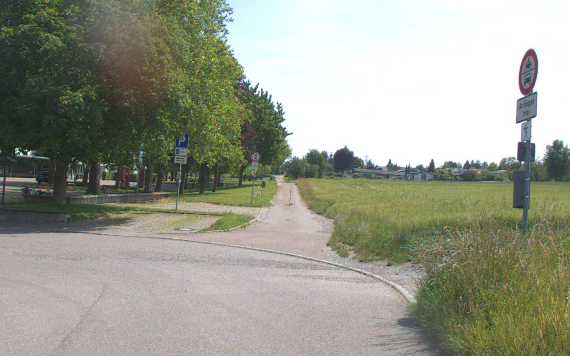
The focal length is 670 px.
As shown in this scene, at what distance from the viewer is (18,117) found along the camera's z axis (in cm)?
2327

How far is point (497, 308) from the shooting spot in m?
5.97

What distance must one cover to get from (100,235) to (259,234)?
5377 mm

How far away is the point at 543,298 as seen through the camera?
5.92 metres

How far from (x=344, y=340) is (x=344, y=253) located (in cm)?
951

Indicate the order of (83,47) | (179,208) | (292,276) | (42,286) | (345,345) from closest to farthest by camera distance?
(345,345)
(42,286)
(292,276)
(83,47)
(179,208)

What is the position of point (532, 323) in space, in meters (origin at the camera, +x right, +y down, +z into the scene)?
(1.93, 1.08, 5.32)

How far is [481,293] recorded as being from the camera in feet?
20.6

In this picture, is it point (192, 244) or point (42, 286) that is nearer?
point (42, 286)

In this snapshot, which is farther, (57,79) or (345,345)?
(57,79)

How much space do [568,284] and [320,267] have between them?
26.2 feet

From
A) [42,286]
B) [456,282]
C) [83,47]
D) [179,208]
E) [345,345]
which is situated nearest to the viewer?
[345,345]

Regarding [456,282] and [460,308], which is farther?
[456,282]

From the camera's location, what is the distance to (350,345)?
673cm

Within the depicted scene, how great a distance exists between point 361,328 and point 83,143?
17673 millimetres

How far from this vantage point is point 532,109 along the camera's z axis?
916 cm

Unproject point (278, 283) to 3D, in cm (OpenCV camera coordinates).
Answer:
(-10, 169, 1122)

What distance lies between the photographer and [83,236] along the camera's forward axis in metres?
20.8

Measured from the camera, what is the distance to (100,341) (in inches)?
263

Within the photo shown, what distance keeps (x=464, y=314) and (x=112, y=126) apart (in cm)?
2136

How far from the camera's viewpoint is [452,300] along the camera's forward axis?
22.9 ft

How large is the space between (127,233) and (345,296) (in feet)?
45.7

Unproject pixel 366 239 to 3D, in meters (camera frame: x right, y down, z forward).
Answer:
(2.05, 1.48, 17.02)
